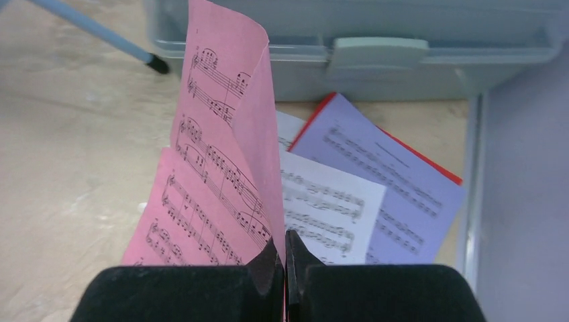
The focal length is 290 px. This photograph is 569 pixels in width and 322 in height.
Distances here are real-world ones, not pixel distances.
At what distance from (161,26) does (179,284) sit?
0.943 ft

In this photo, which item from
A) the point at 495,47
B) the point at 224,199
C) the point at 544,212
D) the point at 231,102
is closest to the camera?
the point at 231,102

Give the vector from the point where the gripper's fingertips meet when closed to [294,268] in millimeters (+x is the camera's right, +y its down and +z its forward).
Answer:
(4, -5, -59)

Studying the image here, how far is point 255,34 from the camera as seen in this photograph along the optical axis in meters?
0.165

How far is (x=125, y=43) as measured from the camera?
0.331 meters

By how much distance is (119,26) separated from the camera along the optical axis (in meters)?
0.397

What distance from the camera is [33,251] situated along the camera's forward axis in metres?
0.300

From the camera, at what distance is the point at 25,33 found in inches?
14.89

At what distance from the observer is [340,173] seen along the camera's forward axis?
354mm

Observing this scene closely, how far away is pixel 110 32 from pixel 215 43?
20.5 centimetres

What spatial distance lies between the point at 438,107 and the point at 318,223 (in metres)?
0.242

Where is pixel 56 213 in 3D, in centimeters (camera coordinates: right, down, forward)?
(-25.4, 5.4, 31.4)

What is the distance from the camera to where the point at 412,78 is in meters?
0.328

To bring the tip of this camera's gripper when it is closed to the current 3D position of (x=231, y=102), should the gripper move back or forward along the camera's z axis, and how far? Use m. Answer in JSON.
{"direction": "forward", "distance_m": 0.041}

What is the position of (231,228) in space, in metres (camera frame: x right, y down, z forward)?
(-0.042, 0.046, 0.210)

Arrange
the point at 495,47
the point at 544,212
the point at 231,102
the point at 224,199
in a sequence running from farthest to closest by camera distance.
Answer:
1. the point at 544,212
2. the point at 495,47
3. the point at 224,199
4. the point at 231,102

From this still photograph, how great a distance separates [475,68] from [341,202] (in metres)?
0.210

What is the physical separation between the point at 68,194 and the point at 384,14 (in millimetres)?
373

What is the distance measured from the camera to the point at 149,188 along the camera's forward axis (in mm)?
332

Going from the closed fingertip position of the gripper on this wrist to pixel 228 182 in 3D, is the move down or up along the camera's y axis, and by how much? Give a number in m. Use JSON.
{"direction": "up", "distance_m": 0.024}

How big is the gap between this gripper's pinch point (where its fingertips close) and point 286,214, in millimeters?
192

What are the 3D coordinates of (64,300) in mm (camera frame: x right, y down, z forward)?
(-227, 137, 289)

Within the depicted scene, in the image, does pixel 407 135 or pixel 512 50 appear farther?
pixel 407 135

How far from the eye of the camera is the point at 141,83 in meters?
0.373

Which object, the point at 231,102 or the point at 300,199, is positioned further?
the point at 300,199

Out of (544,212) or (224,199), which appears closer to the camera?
(224,199)

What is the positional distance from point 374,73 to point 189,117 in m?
0.190
